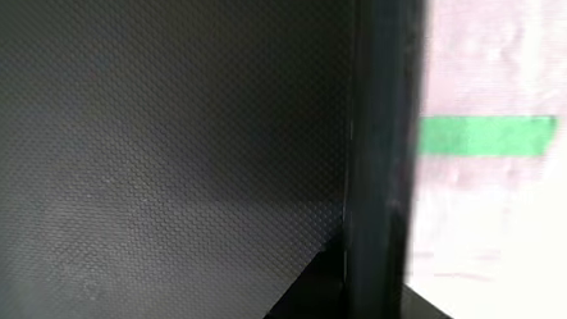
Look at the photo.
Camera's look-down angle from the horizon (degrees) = 77 deg
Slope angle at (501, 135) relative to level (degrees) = 0 deg
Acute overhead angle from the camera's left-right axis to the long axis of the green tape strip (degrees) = 1 deg
